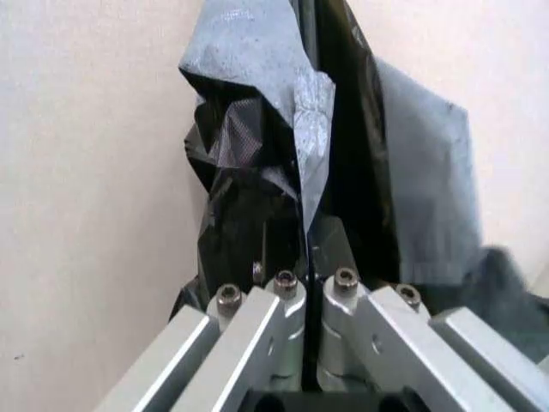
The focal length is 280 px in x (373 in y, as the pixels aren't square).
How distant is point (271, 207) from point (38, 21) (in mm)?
190

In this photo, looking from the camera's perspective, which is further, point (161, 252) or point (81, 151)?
point (161, 252)

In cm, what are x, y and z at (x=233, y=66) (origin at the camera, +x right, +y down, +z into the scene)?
(-1.7, -4.6, 11.9)

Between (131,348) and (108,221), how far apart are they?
5.04 inches

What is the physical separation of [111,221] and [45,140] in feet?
0.23

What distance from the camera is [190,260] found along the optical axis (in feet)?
1.00

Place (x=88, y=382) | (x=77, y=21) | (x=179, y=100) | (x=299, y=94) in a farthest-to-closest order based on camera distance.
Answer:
(x=88, y=382) > (x=179, y=100) > (x=77, y=21) > (x=299, y=94)

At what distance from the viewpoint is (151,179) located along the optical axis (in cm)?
25.4

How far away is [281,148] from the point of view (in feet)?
0.40

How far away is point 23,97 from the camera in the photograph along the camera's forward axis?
0.20 meters

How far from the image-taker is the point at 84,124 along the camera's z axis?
0.712ft

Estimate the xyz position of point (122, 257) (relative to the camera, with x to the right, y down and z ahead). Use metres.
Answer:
(-0.148, 0.037, 0.272)

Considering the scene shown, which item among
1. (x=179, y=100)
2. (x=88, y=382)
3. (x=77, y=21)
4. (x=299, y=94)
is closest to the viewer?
(x=299, y=94)

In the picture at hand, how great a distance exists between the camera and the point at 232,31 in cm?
12.3

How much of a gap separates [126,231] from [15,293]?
0.10 meters

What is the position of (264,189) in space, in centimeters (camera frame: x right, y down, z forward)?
(-0.4, -0.6, 12.8)

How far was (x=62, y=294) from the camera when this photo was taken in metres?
0.26

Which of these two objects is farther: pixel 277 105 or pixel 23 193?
pixel 23 193

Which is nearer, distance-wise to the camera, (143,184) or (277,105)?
(277,105)

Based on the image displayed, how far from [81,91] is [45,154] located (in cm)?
4.8

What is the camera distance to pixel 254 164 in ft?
0.41

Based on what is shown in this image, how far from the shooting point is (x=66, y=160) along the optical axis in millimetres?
222
